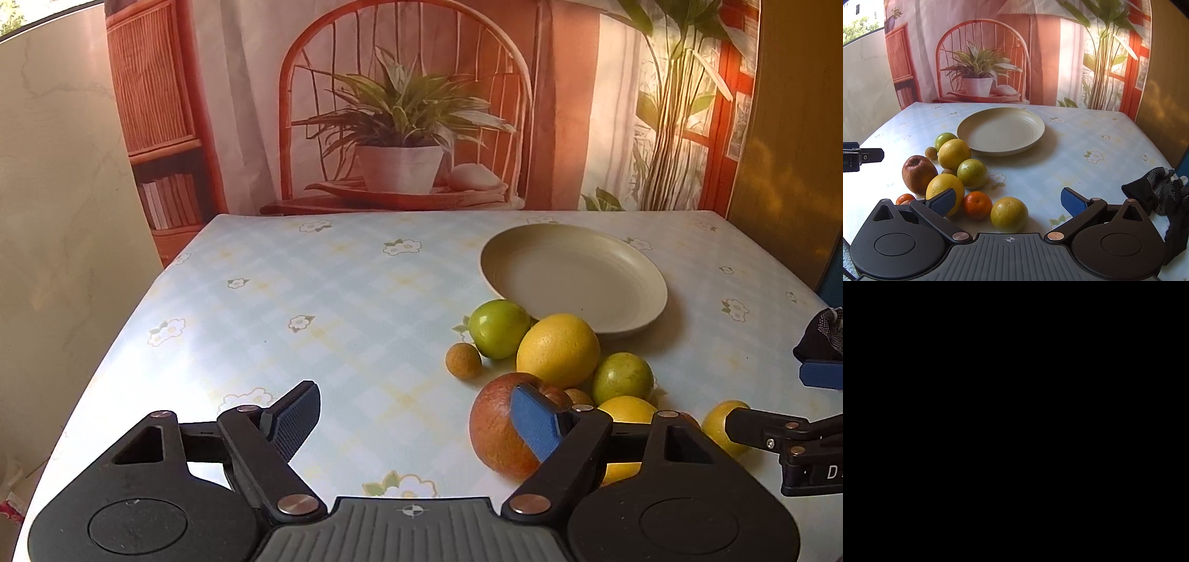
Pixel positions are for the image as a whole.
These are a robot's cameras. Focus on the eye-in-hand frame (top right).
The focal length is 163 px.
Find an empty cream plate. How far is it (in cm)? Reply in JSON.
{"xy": [1033, 121], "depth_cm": 37.9}
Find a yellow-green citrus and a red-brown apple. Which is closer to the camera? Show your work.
Yellow-green citrus: pixel (1009, 214), depth: about 17.1 cm
Red-brown apple: pixel (919, 172), depth: about 21.2 cm
Comparison: 17.1 < 21.2
Closer: yellow-green citrus
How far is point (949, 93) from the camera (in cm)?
68.2
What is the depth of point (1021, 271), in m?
0.040
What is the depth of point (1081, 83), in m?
0.544
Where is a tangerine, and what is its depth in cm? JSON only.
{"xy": [977, 205], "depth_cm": 19.2}
